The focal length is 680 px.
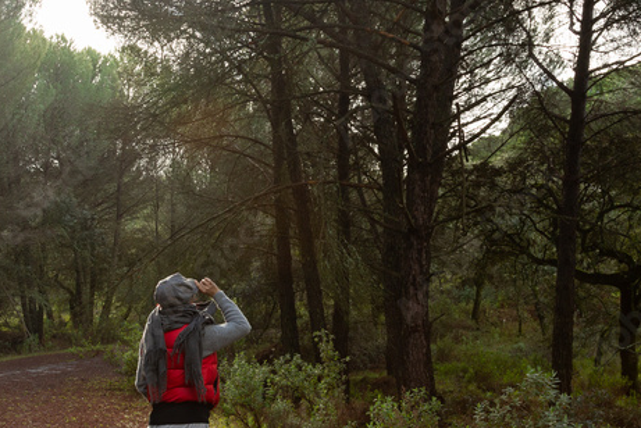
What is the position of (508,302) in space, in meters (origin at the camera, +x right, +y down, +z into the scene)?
(6.23, 2.98, 22.32)

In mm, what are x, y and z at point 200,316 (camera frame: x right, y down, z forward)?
(-702, 610, 3948)

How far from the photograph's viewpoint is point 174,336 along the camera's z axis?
152 inches

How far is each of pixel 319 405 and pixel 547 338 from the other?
1410cm

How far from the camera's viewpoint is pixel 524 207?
13.1 meters

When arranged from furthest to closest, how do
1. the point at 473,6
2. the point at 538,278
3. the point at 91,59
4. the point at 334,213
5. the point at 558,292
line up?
the point at 91,59
the point at 538,278
the point at 558,292
the point at 334,213
the point at 473,6

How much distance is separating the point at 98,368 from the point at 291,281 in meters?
6.95

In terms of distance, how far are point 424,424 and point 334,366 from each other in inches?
78.2

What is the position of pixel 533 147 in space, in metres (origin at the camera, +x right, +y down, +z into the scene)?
(4.51, -1.34, 14.59)

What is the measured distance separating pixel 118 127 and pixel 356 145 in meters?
3.98

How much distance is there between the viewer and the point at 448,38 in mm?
7826

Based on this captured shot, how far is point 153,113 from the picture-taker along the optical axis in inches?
439

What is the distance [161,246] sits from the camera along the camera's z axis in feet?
32.0

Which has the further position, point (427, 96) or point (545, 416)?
point (427, 96)

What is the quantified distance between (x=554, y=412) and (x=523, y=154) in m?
10.3

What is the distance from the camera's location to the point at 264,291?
1740 cm

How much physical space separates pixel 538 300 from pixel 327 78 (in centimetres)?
773

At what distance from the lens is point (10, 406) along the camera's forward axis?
11.1 metres

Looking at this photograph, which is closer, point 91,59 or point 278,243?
point 278,243

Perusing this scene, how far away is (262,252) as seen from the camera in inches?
579

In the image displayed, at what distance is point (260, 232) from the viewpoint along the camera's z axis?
15150 mm

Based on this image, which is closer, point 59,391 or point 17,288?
point 59,391

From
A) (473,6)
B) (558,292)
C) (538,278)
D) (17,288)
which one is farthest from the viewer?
(17,288)
